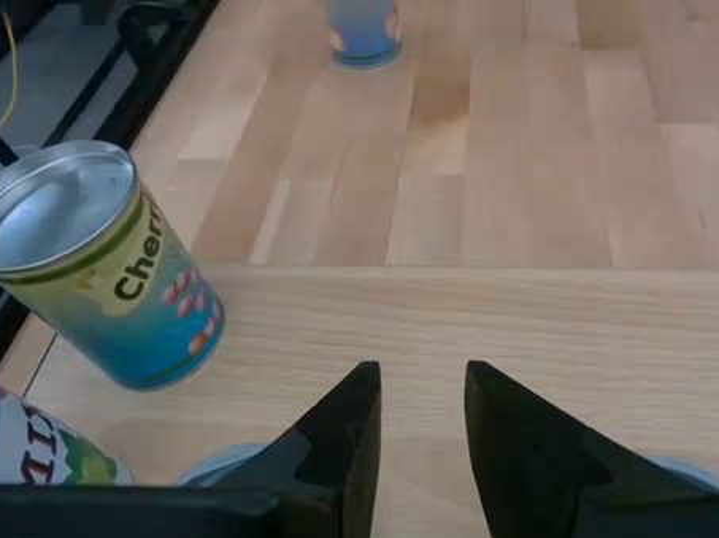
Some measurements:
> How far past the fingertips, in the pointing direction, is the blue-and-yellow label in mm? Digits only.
79
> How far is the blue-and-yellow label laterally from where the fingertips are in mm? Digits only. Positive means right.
-108
